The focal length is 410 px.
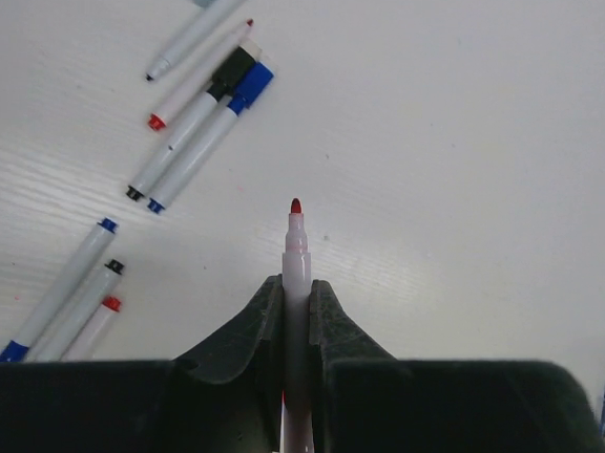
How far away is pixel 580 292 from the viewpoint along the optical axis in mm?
344

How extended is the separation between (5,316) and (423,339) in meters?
0.247

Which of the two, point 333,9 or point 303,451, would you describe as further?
point 333,9

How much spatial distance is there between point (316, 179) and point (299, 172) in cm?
1.2

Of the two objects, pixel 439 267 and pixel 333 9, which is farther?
pixel 439 267

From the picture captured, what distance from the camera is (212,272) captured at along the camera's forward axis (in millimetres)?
236

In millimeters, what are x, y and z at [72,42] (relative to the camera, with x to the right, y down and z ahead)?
(-116, -93, 214)

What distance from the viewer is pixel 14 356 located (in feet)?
0.636

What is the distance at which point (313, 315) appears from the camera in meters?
0.105

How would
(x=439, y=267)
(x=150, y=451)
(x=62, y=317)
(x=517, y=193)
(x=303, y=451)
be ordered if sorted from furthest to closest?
(x=517, y=193) > (x=439, y=267) > (x=62, y=317) > (x=303, y=451) > (x=150, y=451)

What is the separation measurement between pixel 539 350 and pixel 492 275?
0.270ft

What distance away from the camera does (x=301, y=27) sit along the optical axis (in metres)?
0.260

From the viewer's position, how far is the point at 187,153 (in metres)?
0.226

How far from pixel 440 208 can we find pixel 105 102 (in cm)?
22.2

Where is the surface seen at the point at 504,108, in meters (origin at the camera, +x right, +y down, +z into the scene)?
(0.159, -0.093, 0.319)

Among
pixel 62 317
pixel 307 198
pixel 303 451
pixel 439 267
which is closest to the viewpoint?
pixel 303 451

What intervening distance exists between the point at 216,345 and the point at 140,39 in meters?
0.201

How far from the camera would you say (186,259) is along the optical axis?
0.757 feet

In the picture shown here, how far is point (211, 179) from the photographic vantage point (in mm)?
237

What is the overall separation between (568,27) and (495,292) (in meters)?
0.238

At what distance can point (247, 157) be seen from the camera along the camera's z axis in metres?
0.245

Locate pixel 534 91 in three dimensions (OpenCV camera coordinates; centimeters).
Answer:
(18.9, -11.0, 33.1)

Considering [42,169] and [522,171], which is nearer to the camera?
[42,169]
